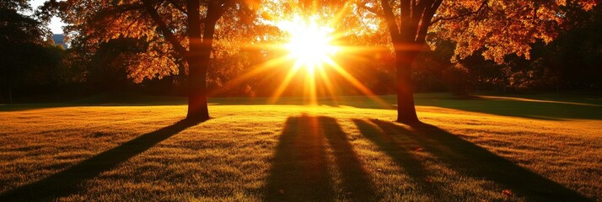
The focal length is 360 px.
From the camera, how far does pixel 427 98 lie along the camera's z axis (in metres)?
50.2

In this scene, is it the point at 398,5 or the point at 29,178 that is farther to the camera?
the point at 398,5

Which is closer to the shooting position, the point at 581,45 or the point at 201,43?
the point at 201,43

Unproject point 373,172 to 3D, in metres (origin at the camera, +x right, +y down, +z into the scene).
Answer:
(1.37, 1.36, 6.75)

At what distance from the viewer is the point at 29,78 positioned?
205 feet

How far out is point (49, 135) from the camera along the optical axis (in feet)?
36.7

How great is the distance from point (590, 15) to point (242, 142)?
49229 millimetres

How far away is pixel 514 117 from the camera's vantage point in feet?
71.6

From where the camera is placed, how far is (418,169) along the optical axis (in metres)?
7.04

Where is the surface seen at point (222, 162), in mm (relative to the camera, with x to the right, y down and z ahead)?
(-1674, 1298, 7621)

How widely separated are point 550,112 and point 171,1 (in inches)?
1060

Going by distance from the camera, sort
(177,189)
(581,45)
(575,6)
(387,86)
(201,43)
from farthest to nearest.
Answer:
1. (387,86)
2. (581,45)
3. (575,6)
4. (201,43)
5. (177,189)

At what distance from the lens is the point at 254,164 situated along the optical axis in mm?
7391

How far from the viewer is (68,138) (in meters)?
10.7

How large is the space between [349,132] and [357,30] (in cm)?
808

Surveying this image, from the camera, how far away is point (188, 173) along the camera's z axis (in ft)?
22.0

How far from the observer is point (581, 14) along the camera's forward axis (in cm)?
3878

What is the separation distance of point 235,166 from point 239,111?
14.8 metres

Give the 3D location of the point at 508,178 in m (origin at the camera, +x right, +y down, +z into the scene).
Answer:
(3.76, 1.41, 6.49)

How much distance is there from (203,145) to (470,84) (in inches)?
1960

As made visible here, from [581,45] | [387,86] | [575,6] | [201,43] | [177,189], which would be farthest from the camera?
[387,86]

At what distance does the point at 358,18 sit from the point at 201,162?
41.3 feet

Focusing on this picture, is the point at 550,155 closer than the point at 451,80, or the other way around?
the point at 550,155
